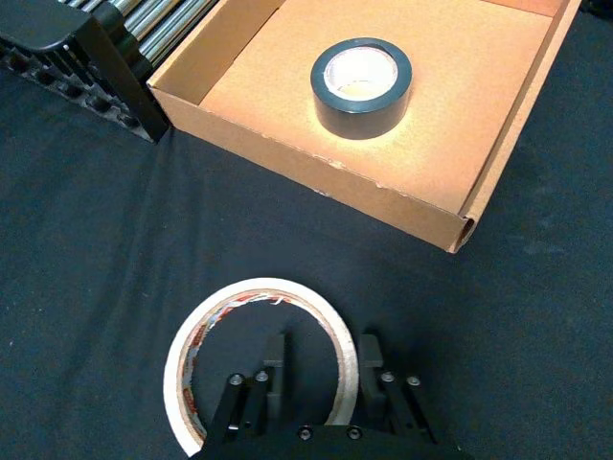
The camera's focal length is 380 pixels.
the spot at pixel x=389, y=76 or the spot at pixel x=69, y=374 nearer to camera the spot at pixel x=69, y=374
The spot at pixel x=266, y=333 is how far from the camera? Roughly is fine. approx. 19 cm
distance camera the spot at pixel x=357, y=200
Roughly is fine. approx. 21 cm
